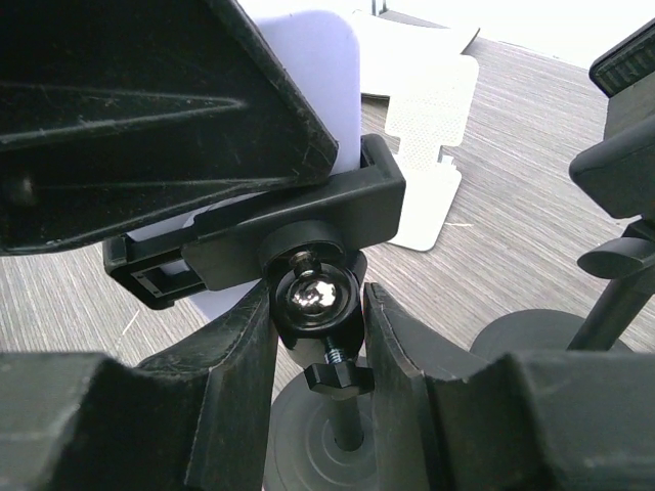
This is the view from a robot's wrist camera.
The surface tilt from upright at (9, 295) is 90°.
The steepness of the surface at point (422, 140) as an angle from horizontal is 58°.
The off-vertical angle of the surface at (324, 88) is 3°.
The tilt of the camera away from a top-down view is 42°.
